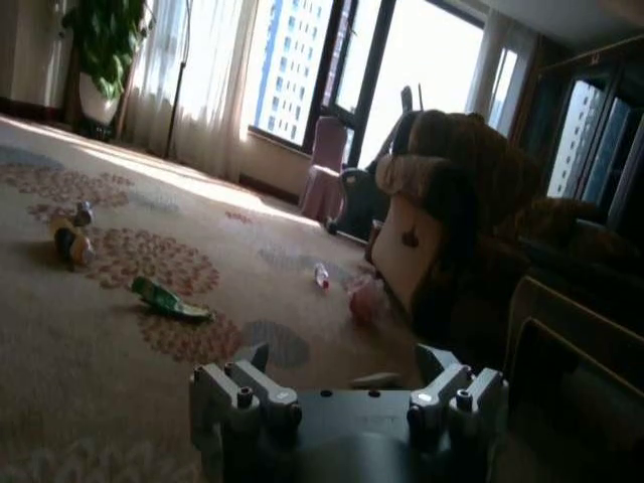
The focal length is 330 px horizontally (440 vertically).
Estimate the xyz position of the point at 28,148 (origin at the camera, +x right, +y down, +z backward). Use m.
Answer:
(-1.853, -0.454, -2.042)

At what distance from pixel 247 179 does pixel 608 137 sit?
368.5 cm

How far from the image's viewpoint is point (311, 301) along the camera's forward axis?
151.6 centimetres

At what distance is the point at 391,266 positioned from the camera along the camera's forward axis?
2006 mm

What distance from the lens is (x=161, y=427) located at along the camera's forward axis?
0.66 metres

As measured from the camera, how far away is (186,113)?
3643mm

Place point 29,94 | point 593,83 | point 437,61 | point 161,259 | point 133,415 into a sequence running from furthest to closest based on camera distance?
point 437,61
point 593,83
point 29,94
point 161,259
point 133,415

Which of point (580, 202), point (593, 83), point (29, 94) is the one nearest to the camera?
point (580, 202)

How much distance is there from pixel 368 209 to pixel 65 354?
9.154 feet

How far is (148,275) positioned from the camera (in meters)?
1.19

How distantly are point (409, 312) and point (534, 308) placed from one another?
628 mm

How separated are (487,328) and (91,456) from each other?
63.69 inches

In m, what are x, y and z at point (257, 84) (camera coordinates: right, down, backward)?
(-0.814, -1.450, -3.913)

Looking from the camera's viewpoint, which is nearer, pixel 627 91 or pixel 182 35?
pixel 627 91

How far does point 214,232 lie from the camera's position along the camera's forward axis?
1.88m

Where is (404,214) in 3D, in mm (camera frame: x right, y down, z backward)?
(494, -143, -2043)

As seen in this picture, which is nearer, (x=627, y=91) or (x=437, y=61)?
(x=627, y=91)

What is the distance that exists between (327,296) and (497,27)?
3.83 metres

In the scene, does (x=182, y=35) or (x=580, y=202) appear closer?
(x=580, y=202)

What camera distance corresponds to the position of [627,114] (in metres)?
2.97

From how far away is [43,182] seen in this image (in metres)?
1.63

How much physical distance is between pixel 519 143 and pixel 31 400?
15.121ft

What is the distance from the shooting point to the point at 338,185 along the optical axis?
3502 mm
